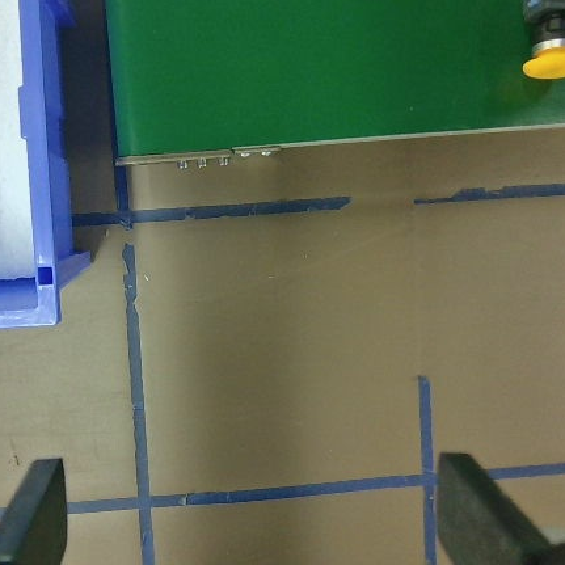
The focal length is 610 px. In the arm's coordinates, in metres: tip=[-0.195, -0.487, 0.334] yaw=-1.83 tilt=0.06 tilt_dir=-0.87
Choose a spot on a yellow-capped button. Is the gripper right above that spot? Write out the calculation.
Yellow-capped button: pixel (555, 63)
Going straight down, the gripper lands at: (200, 299)
Gap right in the image ≈ 0.237 m
Gap up in the image ≈ 0.169 m
Image right, in the arm's axes = (cos(yaw), sin(yaw)) = (cos(-1.83), sin(-1.83)) = (-0.256, -0.967)
Image up, in the arm's axes = (-sin(yaw), cos(yaw)) = (0.967, -0.256)
Move = gap right * image right + gap up * image up = 0.237 * (-0.256, -0.967) + 0.169 * (0.967, -0.256) = (0.103, -0.272) m
Goal = tip + move = (-0.195, -0.487) + (0.103, -0.272) = (-0.092, -0.759) m
Length of the move = sqrt(0.103^2 + (-0.272)^2) = 0.291 m
Lined up (within 0.02 m)? 0.291 >= 0.02, so no
